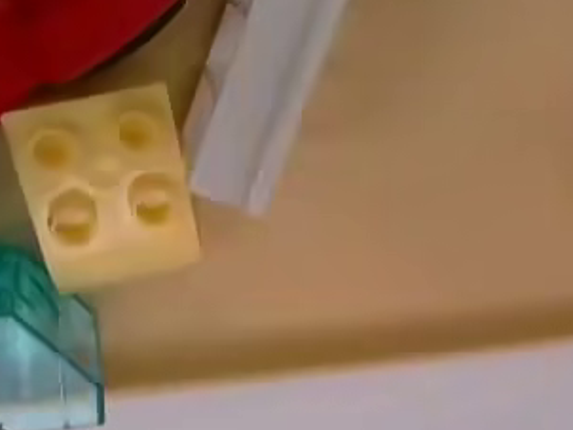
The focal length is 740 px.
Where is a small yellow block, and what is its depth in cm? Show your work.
Location: (101, 171)
Edges: (83, 100), (124, 279)
Size in the image = sqrt((124 - 83)^2 + (279 - 100)^2) = 184 px
Actual size ≈ 4.0 cm
Depth = focal length * actual size / size in the image = 740 * 4.0 / 184 = 16.1 cm
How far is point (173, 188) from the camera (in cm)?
15.8
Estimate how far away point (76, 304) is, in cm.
17.3
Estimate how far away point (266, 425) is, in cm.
21.3
